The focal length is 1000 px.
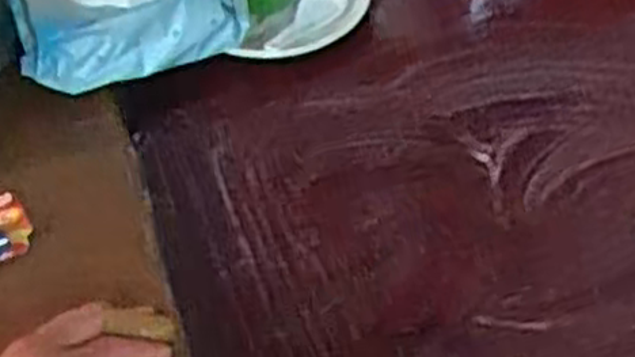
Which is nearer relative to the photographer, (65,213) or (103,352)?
(103,352)

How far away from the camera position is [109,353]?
0.547m

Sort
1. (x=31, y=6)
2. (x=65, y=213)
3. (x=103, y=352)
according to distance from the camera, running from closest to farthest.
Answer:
(x=103, y=352)
(x=65, y=213)
(x=31, y=6)

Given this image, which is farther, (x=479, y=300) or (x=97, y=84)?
(x=97, y=84)

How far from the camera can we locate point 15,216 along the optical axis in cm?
68.2

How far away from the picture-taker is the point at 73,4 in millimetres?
753

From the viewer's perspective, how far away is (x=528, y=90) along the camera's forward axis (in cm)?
79.7

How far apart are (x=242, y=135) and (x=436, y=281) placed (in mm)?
200

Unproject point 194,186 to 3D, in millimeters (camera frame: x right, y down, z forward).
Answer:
(-93, 6, 761)

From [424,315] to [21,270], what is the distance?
0.858 ft

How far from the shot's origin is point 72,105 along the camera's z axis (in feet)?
2.518

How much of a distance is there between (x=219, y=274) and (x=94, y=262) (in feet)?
0.300

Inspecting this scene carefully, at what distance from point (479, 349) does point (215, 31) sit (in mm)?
341

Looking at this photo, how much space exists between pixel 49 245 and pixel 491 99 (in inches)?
13.89

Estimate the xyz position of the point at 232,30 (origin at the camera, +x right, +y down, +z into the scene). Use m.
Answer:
(-0.070, -0.122, 0.823)

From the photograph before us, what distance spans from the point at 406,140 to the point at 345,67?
8.2 centimetres

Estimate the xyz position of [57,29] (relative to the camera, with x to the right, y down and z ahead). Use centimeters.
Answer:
(-19.7, -11.3, 74.1)

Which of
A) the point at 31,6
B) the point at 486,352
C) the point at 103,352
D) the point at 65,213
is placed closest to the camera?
the point at 103,352

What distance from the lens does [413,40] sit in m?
0.816

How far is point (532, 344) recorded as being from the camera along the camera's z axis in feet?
2.066

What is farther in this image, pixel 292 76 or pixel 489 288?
pixel 292 76

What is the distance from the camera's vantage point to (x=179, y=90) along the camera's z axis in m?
0.786

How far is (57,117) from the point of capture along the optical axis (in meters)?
0.771
